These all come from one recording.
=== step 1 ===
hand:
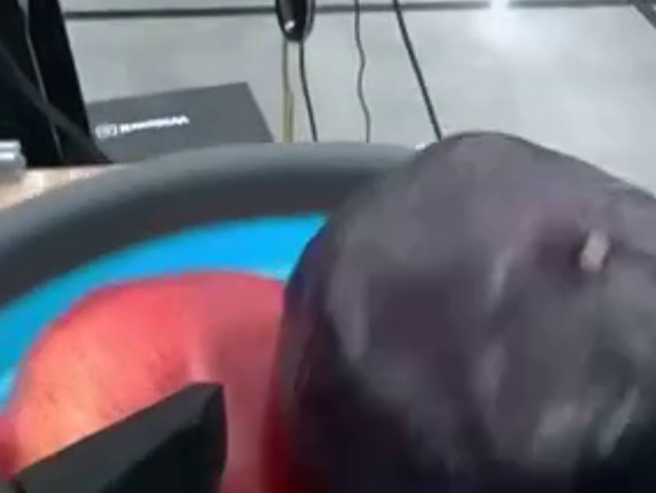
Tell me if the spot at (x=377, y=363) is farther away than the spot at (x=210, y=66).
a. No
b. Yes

a

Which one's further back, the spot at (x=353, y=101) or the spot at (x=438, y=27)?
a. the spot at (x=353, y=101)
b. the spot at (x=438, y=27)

b

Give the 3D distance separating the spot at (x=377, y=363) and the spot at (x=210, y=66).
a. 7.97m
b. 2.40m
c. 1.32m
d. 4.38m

b

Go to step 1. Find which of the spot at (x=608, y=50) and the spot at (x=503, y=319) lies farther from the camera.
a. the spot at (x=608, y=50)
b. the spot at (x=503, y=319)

a

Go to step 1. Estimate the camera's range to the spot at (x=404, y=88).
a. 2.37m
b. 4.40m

a

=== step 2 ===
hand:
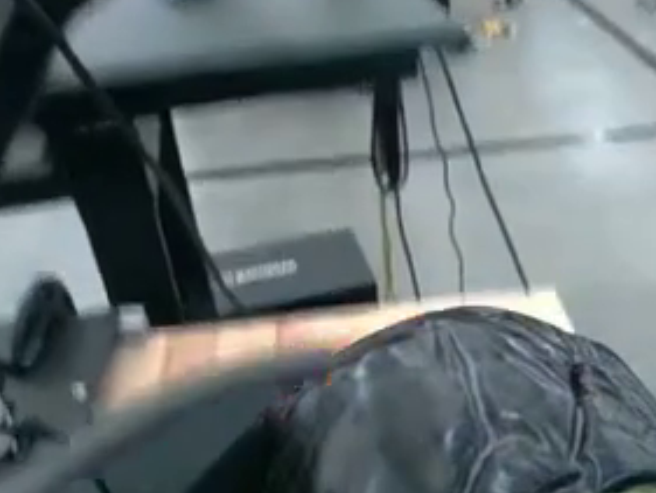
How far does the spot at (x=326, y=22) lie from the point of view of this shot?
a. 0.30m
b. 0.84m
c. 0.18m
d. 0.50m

b

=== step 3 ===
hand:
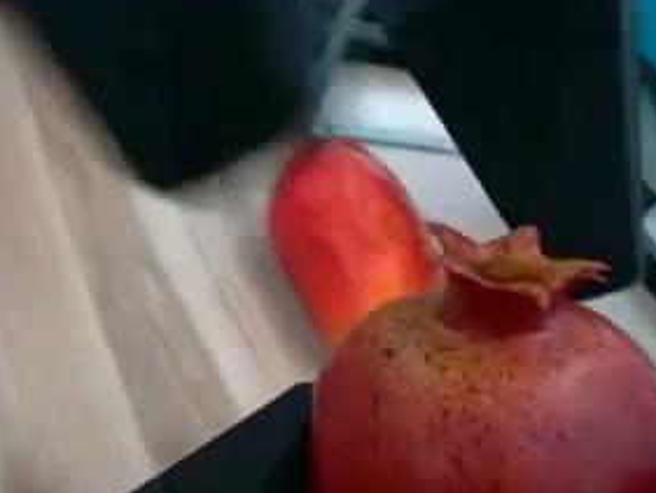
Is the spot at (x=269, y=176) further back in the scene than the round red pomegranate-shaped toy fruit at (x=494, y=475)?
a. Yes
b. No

a

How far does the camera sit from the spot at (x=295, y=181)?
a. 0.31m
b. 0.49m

a

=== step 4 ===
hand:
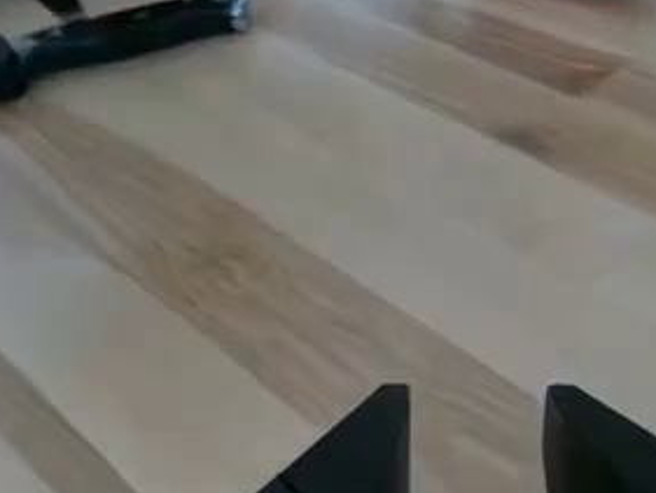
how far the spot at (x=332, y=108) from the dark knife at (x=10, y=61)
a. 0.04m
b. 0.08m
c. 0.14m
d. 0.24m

c

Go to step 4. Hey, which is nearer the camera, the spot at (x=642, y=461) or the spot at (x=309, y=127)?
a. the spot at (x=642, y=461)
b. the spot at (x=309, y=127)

a

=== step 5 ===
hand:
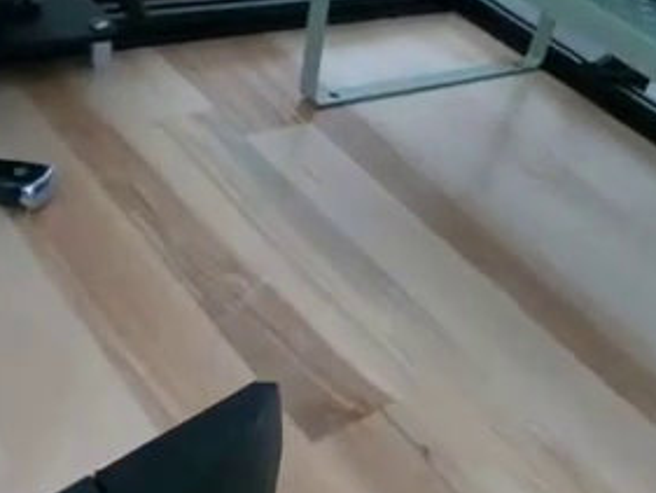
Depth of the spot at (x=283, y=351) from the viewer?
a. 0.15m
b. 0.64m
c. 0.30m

c

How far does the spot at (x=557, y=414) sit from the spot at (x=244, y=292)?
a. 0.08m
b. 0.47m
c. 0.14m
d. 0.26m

c

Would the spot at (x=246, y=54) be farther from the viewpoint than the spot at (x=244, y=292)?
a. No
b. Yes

b

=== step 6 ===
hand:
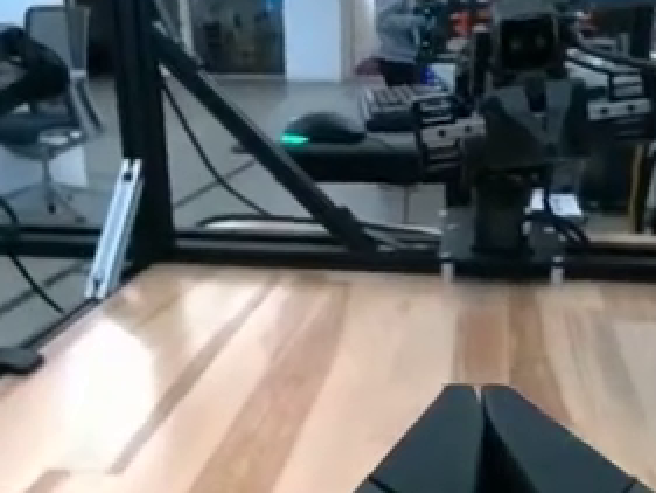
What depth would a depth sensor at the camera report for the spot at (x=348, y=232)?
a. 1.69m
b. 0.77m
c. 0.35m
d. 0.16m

b

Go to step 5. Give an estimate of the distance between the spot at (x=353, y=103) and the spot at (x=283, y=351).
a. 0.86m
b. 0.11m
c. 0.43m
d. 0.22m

d

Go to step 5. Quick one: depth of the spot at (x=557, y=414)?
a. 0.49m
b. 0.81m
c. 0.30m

c

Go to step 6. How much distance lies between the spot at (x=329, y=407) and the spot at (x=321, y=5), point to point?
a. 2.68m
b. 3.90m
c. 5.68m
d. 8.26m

b

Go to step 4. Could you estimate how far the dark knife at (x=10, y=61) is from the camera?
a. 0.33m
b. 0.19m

a

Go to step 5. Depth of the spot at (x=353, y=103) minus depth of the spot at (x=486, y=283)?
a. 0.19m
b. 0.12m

b

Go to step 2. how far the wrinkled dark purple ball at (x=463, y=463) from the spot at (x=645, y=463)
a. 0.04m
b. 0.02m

b

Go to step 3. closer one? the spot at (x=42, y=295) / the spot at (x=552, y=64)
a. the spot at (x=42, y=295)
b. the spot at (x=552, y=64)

b

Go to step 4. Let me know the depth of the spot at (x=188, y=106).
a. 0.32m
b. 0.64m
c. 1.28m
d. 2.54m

a

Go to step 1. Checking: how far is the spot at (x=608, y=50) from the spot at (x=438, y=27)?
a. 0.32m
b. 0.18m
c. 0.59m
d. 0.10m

c

